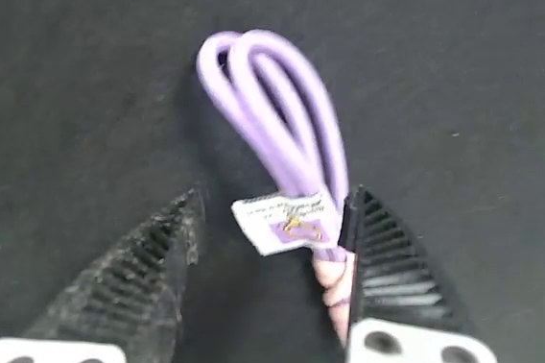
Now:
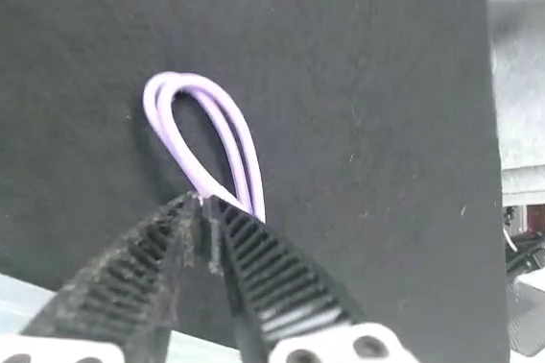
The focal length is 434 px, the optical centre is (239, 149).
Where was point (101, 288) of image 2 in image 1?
on the gripper
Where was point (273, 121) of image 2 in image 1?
[359, 94]
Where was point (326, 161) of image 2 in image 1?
[428, 143]
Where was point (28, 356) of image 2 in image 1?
on the gripper
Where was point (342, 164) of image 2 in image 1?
[448, 145]
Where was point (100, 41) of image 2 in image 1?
[129, 0]
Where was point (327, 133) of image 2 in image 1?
[429, 106]
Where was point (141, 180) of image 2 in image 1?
[192, 180]
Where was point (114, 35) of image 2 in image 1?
out of view
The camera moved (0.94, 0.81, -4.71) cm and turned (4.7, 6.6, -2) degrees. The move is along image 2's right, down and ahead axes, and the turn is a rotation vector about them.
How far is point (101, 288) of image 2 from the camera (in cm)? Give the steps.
Match in image 1: it moves with the camera, so can't triangulate
Depth by eye ≈ 9.3 cm
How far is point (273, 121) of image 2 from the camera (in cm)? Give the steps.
Match in image 1: (359, 94)
Lens distortion: small
Corrected for the turn = (359, 94) rotated by (-4.7, -6.6, 2) degrees = (307, 134)
Shift in x = 307 − 273 = 34 px
Pixels from centre = 307 − 239 = 68 px
Depth = (focal length × move right − pixels from centre × move ahead) ÷ shift = (434 × 0.94 − 68 × (-4.71)) ÷ 34 = (407.96 − (-320.28)) ÷ 34 = 728.24 ÷ 34 = 21.4 cm
